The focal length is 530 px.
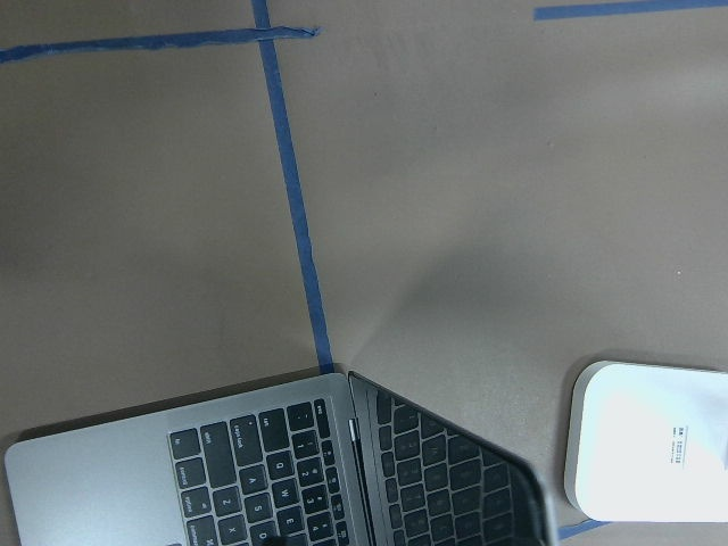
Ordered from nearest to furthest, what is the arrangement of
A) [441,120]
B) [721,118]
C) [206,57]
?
[206,57], [441,120], [721,118]

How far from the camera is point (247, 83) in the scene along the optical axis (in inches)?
13.95

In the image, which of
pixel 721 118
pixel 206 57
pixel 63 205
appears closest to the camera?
pixel 63 205

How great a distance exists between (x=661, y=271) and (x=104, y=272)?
41.8 cm

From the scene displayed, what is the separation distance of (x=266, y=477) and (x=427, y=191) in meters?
0.23

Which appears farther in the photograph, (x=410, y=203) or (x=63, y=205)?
(x=410, y=203)

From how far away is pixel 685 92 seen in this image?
0.44m

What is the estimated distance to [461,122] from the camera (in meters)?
0.39

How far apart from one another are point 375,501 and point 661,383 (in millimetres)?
242

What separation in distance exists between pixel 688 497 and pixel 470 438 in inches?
12.80

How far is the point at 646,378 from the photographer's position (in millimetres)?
414

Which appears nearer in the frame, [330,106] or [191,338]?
[191,338]

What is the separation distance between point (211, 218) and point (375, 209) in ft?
0.37

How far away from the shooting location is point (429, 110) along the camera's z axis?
15.15 inches

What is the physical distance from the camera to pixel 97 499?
32.6 cm

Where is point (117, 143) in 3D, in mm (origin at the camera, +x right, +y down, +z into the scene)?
(-156, -84, 335)

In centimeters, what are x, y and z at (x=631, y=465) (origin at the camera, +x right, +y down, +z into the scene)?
(20.7, 14.7, 40.9)

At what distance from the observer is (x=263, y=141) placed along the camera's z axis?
14.03 inches

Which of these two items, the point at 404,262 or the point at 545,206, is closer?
the point at 404,262

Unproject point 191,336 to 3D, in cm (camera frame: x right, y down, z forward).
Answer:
(-11.2, 3.9, 34.4)

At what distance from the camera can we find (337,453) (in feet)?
1.19

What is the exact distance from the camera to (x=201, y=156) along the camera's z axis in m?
0.35

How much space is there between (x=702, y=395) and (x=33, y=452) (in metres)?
0.48
